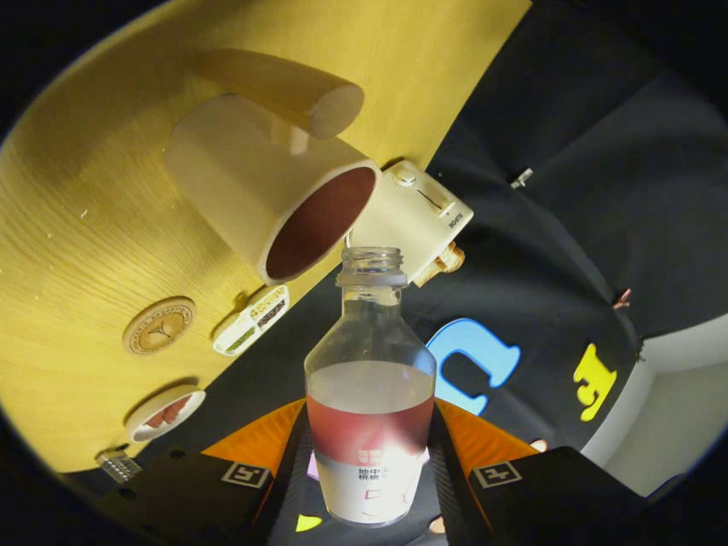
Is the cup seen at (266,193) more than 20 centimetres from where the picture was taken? no
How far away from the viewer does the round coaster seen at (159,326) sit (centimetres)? 20.0 centimetres
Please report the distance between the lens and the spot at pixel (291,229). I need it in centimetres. 15.2 centimetres
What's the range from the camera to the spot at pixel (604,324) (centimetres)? 93.2 centimetres
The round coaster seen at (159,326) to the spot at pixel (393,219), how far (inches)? 13.8 inches
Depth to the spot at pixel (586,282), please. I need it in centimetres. 99.0 centimetres
